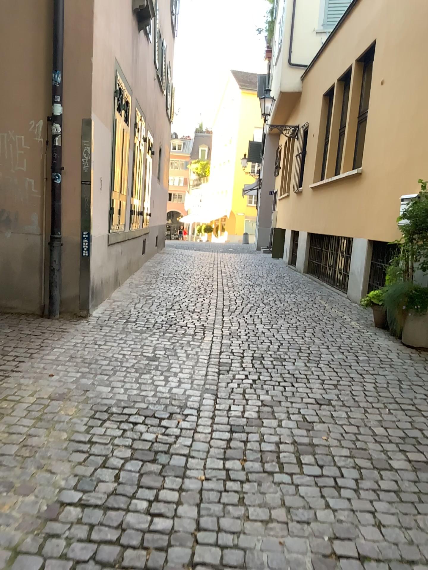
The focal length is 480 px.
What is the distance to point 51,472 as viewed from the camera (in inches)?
85.6

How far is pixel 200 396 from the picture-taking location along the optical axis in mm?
3236

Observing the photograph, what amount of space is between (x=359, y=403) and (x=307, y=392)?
0.36 m

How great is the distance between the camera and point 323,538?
1838mm

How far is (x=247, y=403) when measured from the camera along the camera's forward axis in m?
3.18

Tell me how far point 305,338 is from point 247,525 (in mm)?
3063

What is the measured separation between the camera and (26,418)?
269 centimetres

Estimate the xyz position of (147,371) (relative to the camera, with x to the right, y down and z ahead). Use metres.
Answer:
(-0.50, 0.71, 3.62)

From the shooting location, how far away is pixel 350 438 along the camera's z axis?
8.93 feet

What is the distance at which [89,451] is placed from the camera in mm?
2387

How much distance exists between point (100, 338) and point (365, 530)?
2964mm

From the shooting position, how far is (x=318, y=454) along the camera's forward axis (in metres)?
2.52

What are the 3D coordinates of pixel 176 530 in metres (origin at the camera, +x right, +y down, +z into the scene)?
(-0.15, 0.99, 1.86)

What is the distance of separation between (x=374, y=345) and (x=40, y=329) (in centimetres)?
327

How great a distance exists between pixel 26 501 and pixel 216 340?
2.77 meters

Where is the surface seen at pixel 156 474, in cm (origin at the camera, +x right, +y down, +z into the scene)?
(-27, 92, 224)

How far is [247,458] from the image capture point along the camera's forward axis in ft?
8.02
